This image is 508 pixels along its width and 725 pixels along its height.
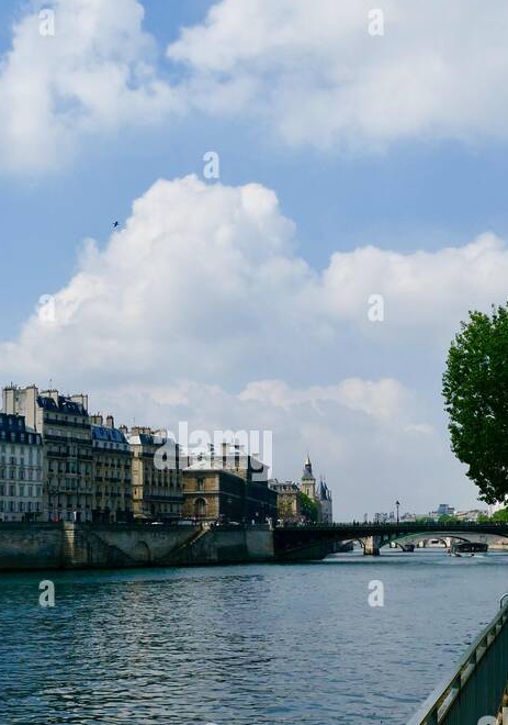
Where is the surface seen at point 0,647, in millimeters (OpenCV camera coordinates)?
(-7405, 8289, 33838)

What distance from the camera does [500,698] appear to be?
13.1 meters

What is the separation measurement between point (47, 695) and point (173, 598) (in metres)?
37.4

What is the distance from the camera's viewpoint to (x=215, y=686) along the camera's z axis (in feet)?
82.4

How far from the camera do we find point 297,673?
88.7ft

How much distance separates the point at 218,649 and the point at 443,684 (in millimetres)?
26886

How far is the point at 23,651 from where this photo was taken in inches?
1293

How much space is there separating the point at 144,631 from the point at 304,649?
347 inches

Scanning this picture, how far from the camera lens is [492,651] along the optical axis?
10.9 m

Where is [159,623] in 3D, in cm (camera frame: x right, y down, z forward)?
(-352, 972, 4359)

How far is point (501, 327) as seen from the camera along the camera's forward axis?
250 ft

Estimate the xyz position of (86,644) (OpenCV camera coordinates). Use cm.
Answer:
(-506, 847, 3506)

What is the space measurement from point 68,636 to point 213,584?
129 ft

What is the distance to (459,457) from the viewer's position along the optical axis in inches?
3049

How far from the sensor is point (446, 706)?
7303 millimetres

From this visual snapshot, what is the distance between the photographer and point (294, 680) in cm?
2579

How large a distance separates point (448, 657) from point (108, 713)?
1183 cm
